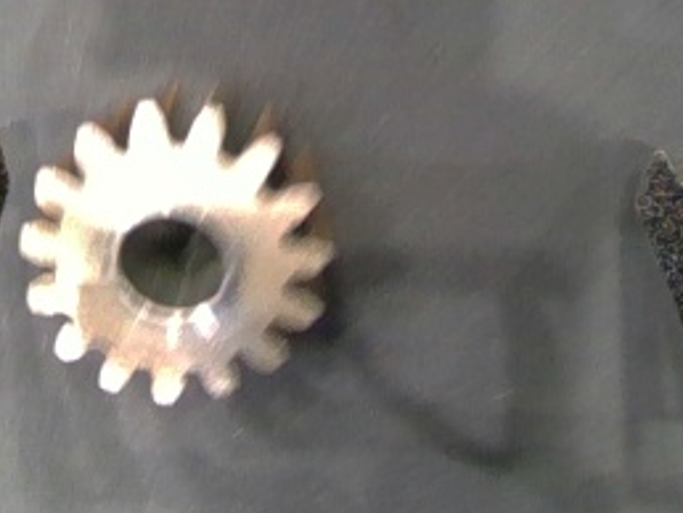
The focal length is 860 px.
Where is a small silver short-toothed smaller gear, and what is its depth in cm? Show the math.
Pixel: (194, 289)
Edges: (154, 102), (195, 374)
Span in the image = √((195 - 154)² + (374 - 102)²) = 275 px
True span ≈ 3.9 cm
Depth = focal length × true span / span in the image = 860 × 3.9 / 275 = 12.2 cm
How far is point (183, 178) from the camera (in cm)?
11.5
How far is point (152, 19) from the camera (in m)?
0.135
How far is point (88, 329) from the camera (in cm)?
12.0
